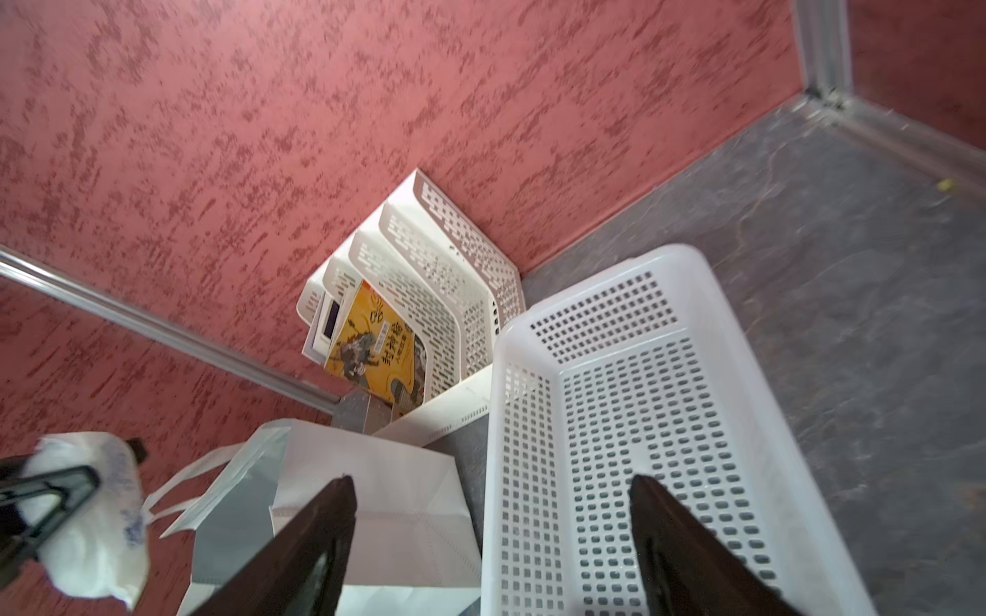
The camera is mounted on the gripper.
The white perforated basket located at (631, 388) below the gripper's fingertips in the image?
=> no
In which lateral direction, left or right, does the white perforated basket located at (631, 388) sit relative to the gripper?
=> right
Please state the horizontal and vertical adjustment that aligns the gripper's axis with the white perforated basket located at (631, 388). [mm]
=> 174 to the right and 188 down
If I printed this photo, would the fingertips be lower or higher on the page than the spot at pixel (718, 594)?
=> higher
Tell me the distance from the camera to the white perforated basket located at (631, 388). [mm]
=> 421
